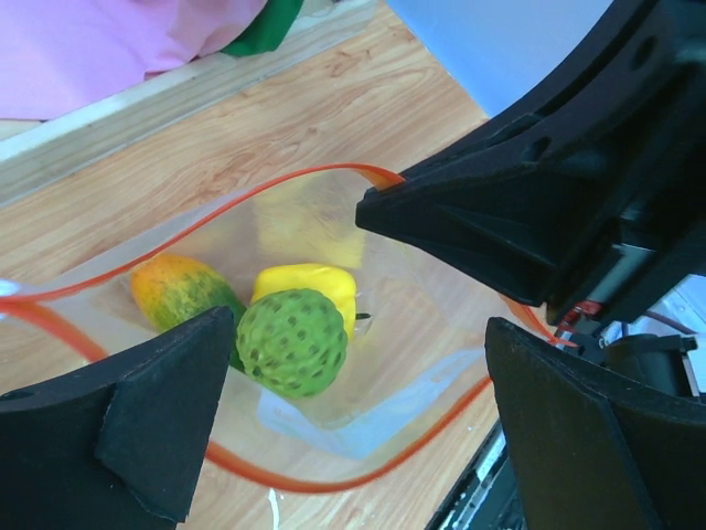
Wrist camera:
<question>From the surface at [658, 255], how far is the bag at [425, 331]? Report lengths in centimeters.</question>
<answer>34 cm</answer>
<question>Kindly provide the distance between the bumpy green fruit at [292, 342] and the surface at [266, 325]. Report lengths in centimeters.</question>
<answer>2 cm</answer>
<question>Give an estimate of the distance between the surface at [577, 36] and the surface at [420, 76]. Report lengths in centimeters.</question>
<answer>20 cm</answer>
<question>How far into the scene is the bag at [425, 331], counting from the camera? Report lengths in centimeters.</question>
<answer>45 cm</answer>
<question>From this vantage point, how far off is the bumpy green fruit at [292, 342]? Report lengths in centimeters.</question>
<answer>28 cm</answer>
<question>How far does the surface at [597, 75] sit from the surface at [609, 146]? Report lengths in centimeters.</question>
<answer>2 cm</answer>
